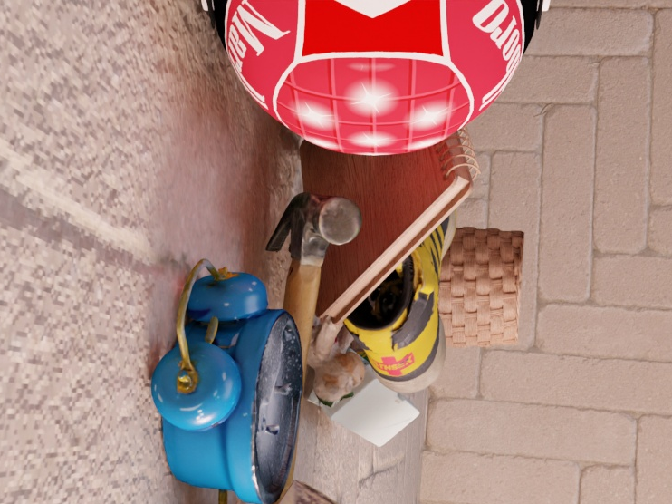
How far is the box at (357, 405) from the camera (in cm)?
90.0
